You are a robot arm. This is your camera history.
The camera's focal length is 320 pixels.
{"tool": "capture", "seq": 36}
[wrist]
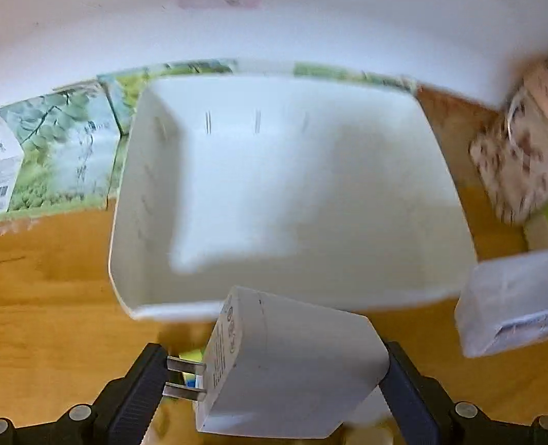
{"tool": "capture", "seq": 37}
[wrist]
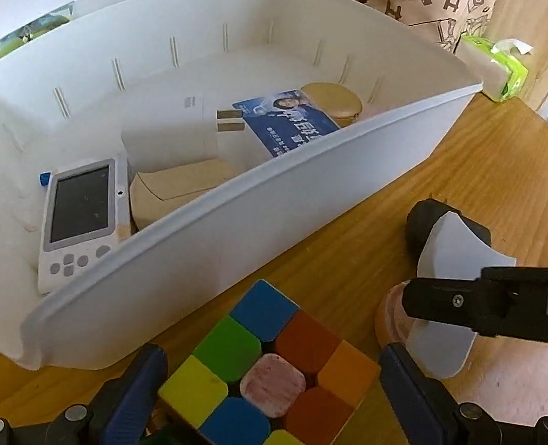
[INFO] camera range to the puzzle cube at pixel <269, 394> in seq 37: 8.7 centimeters
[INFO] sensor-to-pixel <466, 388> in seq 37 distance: 14.0 centimeters
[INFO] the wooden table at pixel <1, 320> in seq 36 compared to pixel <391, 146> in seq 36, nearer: the wooden table at pixel <1, 320> in seq 36
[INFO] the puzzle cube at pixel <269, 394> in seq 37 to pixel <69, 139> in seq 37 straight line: 24.9 centimeters
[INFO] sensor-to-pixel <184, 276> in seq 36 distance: 29.3 centimeters
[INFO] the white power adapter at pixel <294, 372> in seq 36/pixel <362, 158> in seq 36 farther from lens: pixel <362, 158> in seq 36
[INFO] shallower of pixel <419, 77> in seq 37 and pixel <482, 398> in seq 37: pixel <482, 398> in seq 37
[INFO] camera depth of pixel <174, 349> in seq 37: 14.1 centimeters
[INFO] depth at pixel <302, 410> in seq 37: 8.5 centimeters
